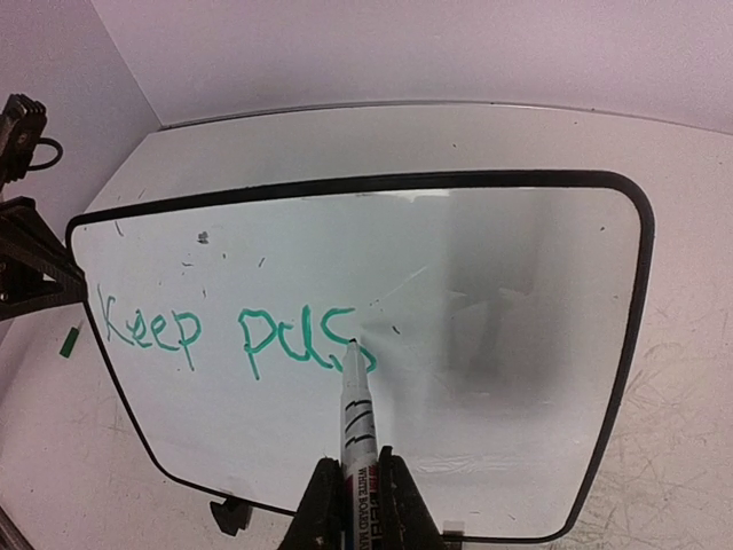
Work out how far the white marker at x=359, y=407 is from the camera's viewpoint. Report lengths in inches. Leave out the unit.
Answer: 4.4
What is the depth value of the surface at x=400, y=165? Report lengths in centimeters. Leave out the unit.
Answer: 45.2
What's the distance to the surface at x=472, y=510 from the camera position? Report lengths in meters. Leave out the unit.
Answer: 0.187
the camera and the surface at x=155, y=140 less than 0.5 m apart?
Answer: Nope.
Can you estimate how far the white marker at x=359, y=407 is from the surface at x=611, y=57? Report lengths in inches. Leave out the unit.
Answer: 21.2
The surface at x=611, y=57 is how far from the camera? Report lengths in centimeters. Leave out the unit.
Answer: 38.9
